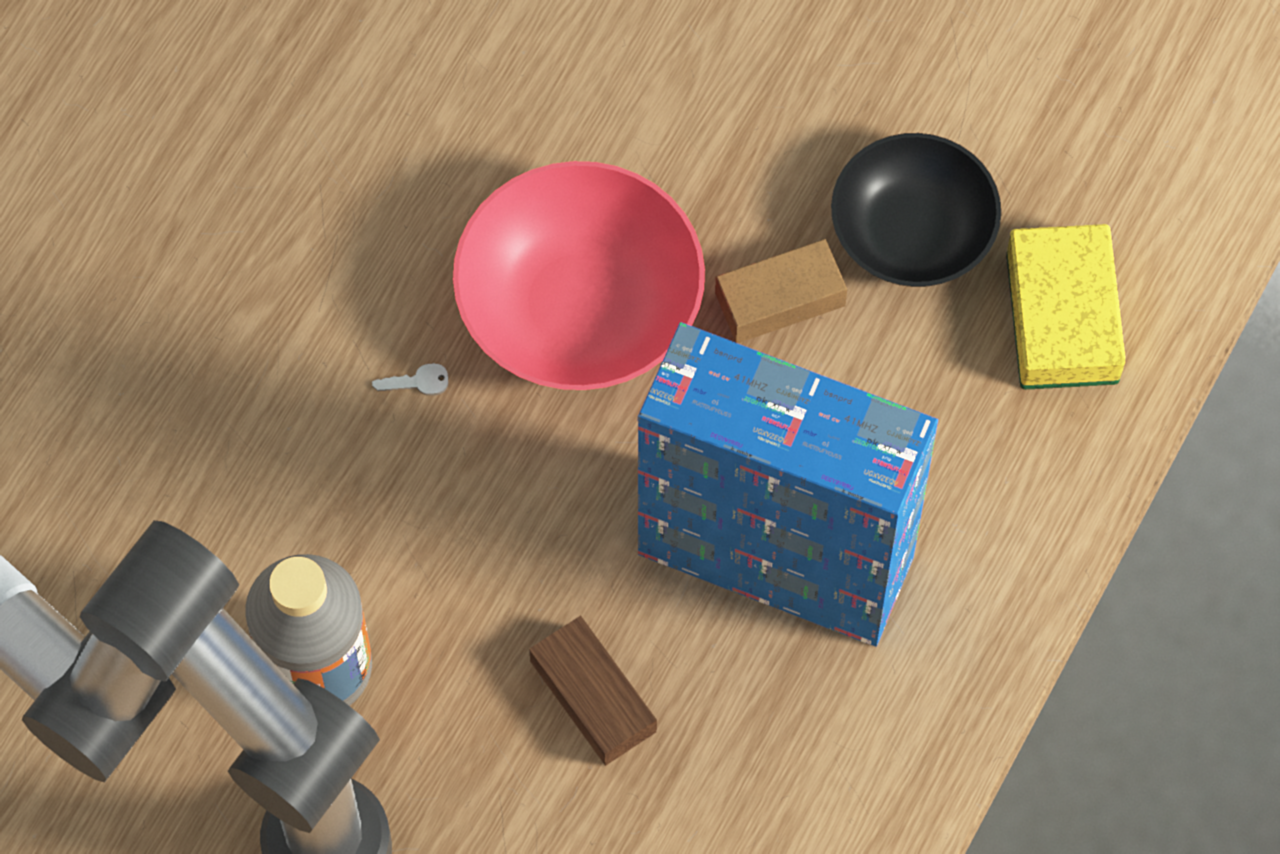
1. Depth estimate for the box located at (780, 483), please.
Approximately 2.13 meters
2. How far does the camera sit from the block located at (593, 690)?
Approximately 2.26 meters
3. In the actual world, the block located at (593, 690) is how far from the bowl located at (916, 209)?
Approximately 0.37 meters
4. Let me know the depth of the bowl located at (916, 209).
Approximately 2.40 meters
